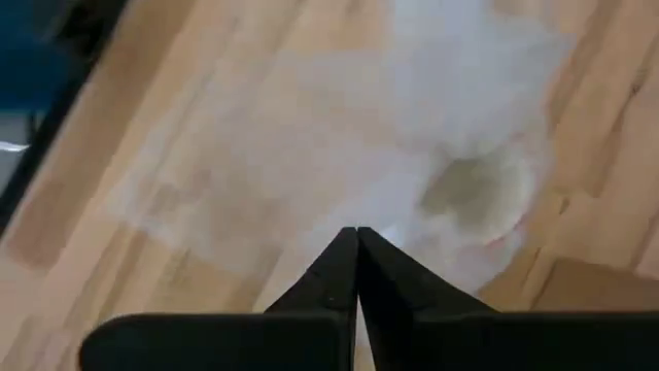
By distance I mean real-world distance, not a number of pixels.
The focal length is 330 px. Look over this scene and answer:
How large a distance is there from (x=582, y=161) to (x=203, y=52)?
372 millimetres

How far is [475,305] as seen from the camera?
0.201ft

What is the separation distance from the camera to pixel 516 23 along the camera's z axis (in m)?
0.322

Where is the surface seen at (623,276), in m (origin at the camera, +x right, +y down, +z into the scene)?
(0.232, 0.070, 0.260)

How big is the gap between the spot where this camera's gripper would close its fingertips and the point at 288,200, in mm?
192

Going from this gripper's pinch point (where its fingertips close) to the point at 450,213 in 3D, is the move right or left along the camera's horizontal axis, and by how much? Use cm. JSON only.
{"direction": "right", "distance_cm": 10.3}

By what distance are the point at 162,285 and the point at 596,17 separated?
48.0 centimetres

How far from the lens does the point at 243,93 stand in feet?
0.988

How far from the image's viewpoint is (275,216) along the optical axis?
294mm

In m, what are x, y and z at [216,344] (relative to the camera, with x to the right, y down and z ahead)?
(-0.012, 0.016, 0.035)

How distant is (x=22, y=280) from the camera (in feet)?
0.899

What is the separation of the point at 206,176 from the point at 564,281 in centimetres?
34.0

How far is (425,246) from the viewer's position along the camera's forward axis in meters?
0.305

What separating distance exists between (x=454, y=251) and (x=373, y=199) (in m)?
0.090

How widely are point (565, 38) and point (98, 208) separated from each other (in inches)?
18.09

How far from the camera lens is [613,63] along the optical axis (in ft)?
1.064

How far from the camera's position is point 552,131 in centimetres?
32.0

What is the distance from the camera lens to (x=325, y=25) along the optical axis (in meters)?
0.312

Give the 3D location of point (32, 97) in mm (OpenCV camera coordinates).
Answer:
(-262, -79, 295)

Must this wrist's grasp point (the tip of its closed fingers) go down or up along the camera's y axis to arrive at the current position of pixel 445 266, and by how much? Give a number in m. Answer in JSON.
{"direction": "down", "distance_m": 0.054}

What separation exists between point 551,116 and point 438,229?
0.156 metres

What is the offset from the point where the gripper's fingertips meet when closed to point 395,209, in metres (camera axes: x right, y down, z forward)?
(0.052, 0.002, 0.195)
